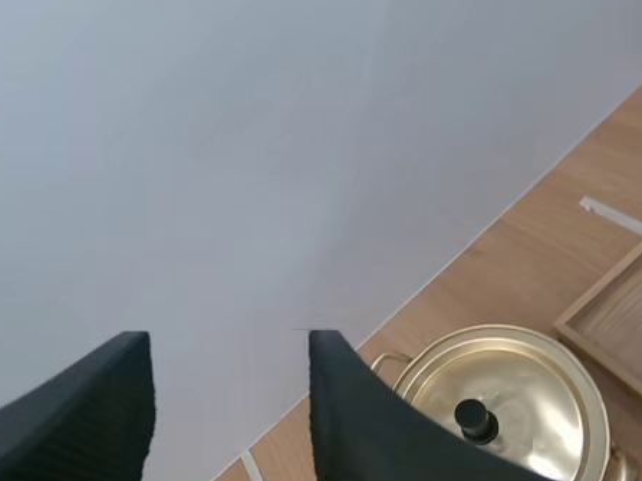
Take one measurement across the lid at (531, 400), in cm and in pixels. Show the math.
Physical size ~ 13.7 cm
Endpoints: (424, 351), (610, 436)
Apparent size = sqrt((610 - 424)**2 + (436 - 351)**2) = 205 px
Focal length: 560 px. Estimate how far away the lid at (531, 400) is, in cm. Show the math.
Distance from the camera = focal length * physical size / apparent size = 560 * 13.7 / 205 = 37.4 cm
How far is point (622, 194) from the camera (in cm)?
47.3
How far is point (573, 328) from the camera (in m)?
0.447
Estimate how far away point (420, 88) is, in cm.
50.7
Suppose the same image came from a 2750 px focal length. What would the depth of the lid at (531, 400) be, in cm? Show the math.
Distance from the camera = focal length * physical size / apparent size = 2750 * 13.7 / 205 = 183.8 cm
